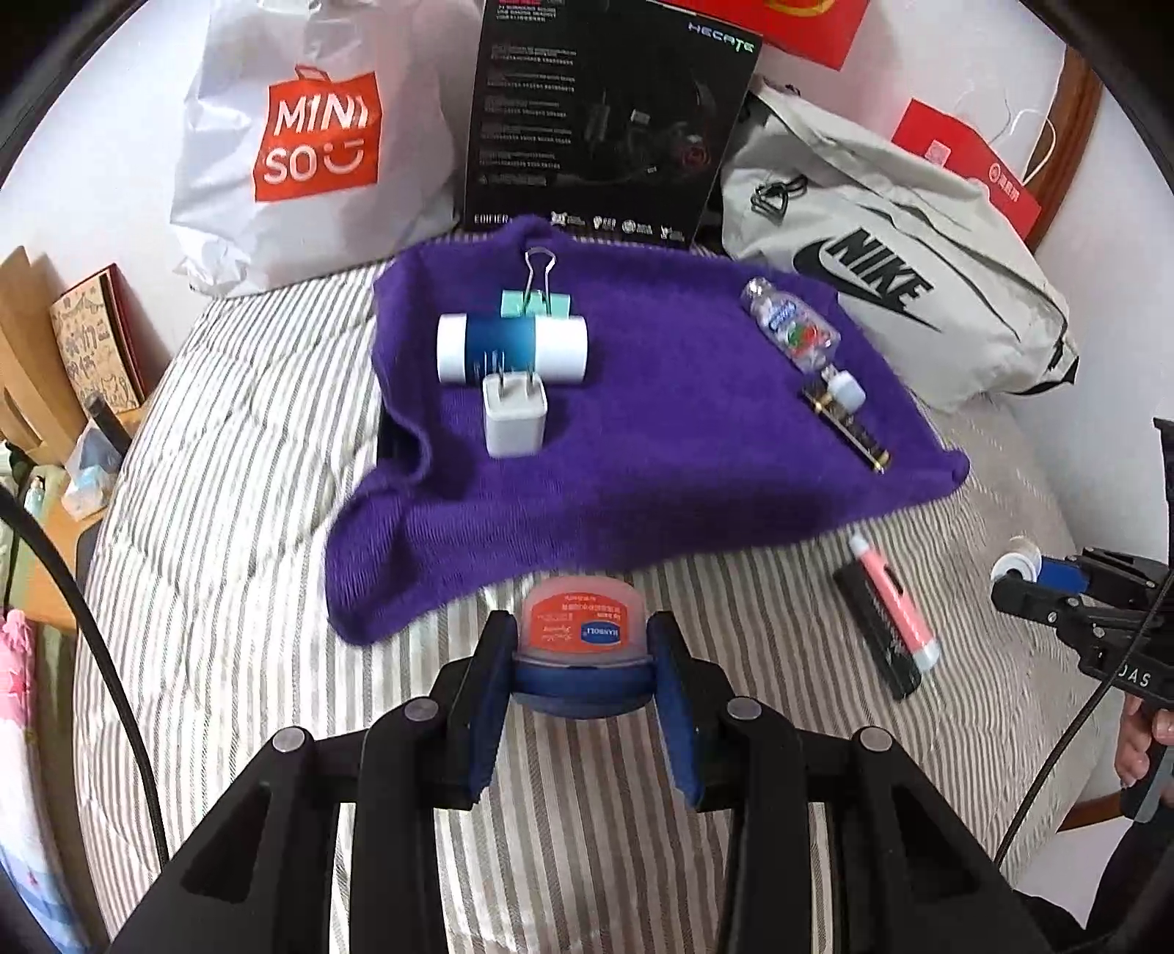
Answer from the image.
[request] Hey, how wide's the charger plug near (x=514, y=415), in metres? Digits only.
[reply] 0.027
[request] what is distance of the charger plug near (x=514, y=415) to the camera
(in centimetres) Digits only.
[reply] 18.9
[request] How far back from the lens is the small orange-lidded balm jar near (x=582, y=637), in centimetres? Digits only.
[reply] 10.6
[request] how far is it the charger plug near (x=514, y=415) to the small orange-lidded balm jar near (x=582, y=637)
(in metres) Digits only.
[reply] 0.113
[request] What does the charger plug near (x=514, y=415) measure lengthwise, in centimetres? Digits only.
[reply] 3.9
